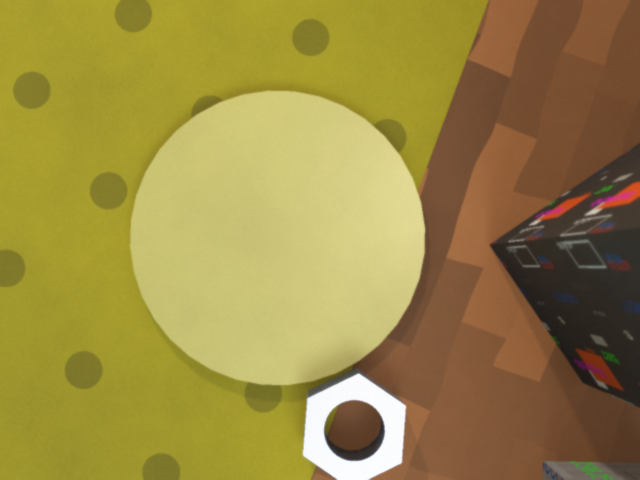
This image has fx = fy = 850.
### From this vantage point, how far off is the surface at 346,332, in mm? Leave out the unit.
290

### Depth reading at the nut @ 366,456, in mm? Leave out the unit.
280

### How far from the camera would you say the coaster @ 277,237 is, in mm? Leave out the unit.
291

### In this picture, how far from the camera is the surface at 303,79, in mm? Leave out the unit.
298

### Calculate the distance from the coaster @ 277,237 to the nut @ 366,456. (in mm) Leave out the unit.
79

### How far does the camera sit from the surface at 213,278, in mm? Leave out the unit.
291

### how far between the surface at 530,153 and the surface at 346,332
(in mm) Leave out the unit.
90

### Along the viewing direction, how far away is the surface at 602,235, in mm? Leave out the unit.
181

